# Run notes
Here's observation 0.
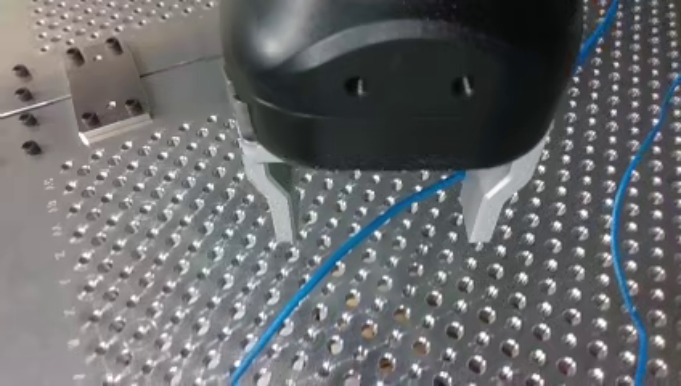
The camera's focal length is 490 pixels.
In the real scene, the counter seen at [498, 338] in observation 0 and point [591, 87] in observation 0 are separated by 222 mm, point to point.
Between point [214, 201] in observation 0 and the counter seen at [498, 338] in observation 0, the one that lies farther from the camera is point [214, 201] in observation 0.
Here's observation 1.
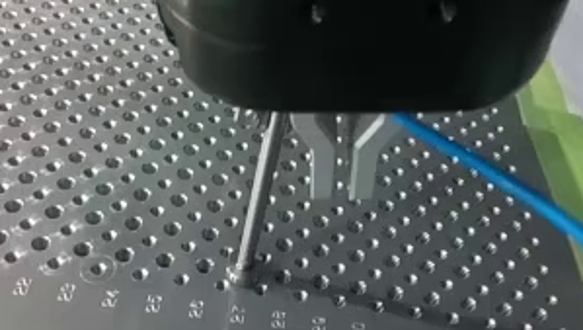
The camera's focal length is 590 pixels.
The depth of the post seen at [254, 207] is 262 mm.
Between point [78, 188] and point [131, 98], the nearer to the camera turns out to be point [78, 188].
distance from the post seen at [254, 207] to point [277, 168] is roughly 98 mm
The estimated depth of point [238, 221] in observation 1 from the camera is 325 mm.
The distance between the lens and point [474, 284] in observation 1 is 325 mm.
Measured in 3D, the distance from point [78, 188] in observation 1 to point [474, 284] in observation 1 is 221 mm.
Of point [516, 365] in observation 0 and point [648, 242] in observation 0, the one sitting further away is point [648, 242] in observation 0.
